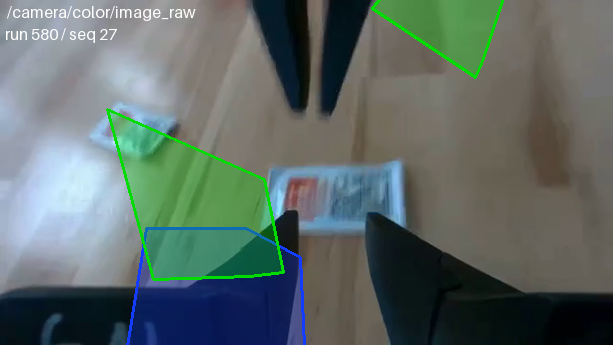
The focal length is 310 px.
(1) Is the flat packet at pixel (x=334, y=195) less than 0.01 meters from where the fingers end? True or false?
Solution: false
